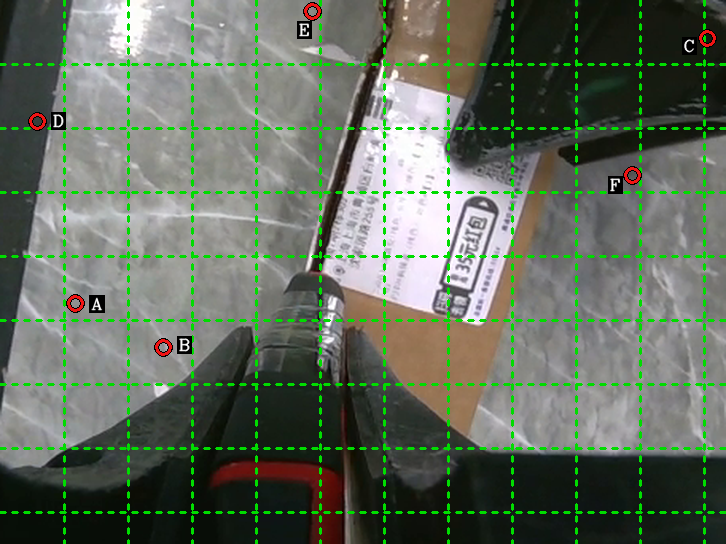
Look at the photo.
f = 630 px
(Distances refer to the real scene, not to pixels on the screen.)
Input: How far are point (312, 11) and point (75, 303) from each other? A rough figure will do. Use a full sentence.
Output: Point (312, 11) and point (75, 303) are 17 centimetres apart.
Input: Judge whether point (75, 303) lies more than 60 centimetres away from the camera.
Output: no
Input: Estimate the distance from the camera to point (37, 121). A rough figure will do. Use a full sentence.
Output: Looking through the camera, point (37, 121) is about 27 centimetres away.
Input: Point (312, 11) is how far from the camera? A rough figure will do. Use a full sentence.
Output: Seen from the camera, point (312, 11) lies at a depth of 28 centimetres.
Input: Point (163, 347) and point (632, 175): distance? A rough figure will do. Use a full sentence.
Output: The 3D distance between point (163, 347) and point (632, 175) comes to 25 centimetres.
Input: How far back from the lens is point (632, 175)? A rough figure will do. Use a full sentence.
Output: From the lens, point (632, 175) is about 32 centimetres away.
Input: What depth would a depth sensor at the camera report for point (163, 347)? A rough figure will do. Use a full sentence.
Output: Measured from the camera, point (163, 347) is 29 centimetres away.
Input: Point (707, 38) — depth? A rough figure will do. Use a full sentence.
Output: Looking through the camera, point (707, 38) is about 15 centimetres away.
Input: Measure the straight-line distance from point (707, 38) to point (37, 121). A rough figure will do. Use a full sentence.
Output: Point (707, 38) and point (37, 121) are 26 centimetres apart.
